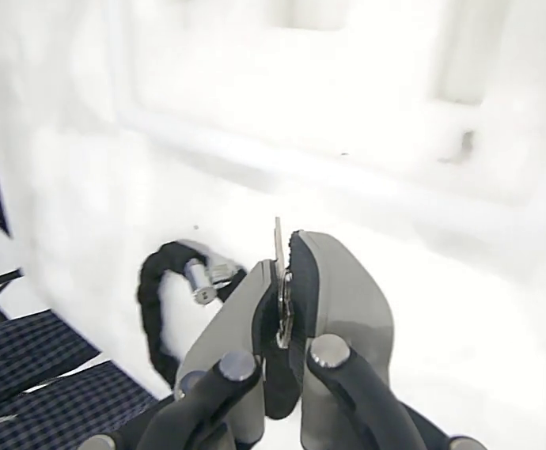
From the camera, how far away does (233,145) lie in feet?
0.803

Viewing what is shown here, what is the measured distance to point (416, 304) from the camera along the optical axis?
0.238m

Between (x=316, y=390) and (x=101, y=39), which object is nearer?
(x=316, y=390)

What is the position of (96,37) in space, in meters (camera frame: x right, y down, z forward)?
(-0.164, -0.173, 0.370)

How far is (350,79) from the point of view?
7.68 inches

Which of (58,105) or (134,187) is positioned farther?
(58,105)

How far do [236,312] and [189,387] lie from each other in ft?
0.087

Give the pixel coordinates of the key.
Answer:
(278, 236)

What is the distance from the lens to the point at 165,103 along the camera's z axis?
279mm

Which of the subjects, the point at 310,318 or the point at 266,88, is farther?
the point at 266,88

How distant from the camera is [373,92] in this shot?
0.622ft

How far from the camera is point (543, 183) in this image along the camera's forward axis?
148mm

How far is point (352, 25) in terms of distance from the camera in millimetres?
188

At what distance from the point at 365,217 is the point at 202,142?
0.118 metres

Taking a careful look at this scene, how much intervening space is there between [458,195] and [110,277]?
17.45 inches

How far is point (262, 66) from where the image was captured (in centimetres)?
22.5

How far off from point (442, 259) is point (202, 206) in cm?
20.9

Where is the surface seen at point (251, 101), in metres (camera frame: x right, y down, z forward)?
(-0.013, -0.074, 0.235)
